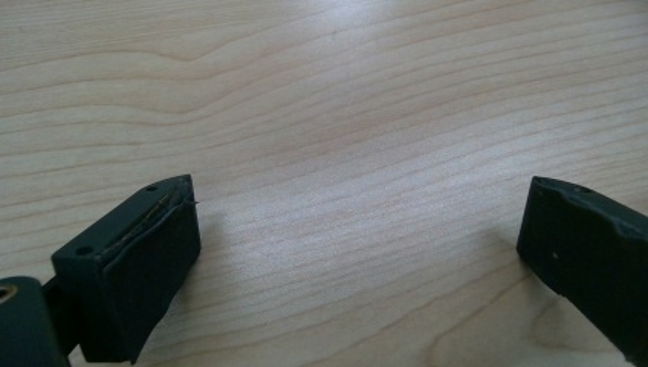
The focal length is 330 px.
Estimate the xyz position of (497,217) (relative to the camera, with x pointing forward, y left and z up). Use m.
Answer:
(0.097, -0.052, -0.010)

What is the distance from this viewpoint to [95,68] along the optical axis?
4.86 inches

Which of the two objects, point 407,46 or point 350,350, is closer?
point 350,350

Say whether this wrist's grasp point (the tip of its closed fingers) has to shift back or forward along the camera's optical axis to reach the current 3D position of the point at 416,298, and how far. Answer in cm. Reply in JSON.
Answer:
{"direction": "back", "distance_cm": 2.4}

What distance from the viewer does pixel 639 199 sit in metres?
0.10

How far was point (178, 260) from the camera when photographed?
7.6 centimetres

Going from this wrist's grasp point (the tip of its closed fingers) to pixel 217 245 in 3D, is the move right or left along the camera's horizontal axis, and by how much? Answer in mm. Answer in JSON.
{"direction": "left", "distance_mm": 41}

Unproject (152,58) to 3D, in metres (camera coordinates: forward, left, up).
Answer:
(0.125, 0.065, 0.047)

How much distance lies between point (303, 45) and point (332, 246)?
79mm

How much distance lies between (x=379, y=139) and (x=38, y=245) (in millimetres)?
107

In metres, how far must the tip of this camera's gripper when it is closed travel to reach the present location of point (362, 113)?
0.03

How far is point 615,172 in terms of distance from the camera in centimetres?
10.3

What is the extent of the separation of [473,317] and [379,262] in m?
0.03

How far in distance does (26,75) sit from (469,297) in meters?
0.17

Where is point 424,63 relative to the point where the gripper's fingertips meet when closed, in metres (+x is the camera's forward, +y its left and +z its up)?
(0.010, -0.027, 0.051)

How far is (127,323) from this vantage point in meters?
0.06

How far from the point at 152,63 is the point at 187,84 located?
1.8 centimetres

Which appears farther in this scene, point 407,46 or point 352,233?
point 407,46

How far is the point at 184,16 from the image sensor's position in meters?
0.14

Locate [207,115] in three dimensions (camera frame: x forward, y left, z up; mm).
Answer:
(113, 40, 23)

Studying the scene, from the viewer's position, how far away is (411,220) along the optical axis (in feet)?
0.32

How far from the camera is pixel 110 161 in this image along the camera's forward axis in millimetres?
107

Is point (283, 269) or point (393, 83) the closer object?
point (283, 269)

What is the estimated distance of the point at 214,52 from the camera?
126 millimetres

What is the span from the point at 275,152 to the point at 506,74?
0.09 m
